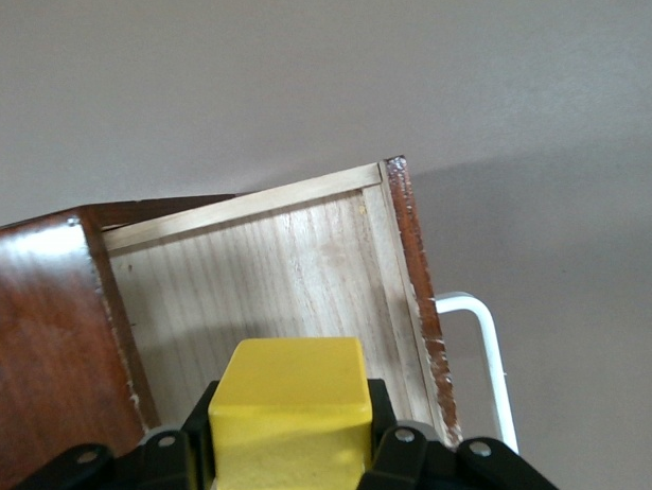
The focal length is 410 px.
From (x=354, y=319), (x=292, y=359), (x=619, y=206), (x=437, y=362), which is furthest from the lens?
(x=619, y=206)

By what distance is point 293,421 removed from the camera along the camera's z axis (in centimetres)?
12.0

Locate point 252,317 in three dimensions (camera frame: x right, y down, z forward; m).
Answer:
(-0.038, 0.037, 0.210)

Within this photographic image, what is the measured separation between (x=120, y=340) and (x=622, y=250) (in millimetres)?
379

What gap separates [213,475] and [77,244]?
0.105 meters

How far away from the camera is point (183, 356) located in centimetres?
21.3

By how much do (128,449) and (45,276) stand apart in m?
0.081

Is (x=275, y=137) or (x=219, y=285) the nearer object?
(x=219, y=285)

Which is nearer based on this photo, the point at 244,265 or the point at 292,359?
the point at 292,359

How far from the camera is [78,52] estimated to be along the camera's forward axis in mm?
369

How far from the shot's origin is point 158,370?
0.697 ft

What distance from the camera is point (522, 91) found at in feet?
1.096

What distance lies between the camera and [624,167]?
333mm

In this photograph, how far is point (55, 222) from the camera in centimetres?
16.5

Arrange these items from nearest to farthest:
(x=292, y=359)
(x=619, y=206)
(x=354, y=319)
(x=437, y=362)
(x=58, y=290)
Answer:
(x=292, y=359) < (x=58, y=290) < (x=437, y=362) < (x=354, y=319) < (x=619, y=206)

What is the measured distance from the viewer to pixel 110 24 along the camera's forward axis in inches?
14.28

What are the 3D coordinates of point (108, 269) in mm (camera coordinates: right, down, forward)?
(-95, 11, 178)

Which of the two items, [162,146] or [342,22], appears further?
[162,146]

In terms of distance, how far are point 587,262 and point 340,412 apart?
1.040 ft

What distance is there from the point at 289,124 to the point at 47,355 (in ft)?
0.840

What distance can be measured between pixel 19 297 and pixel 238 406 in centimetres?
11.5

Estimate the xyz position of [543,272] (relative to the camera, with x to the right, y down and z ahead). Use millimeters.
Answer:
(188, 23, 353)

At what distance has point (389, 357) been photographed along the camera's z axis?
8.36 inches
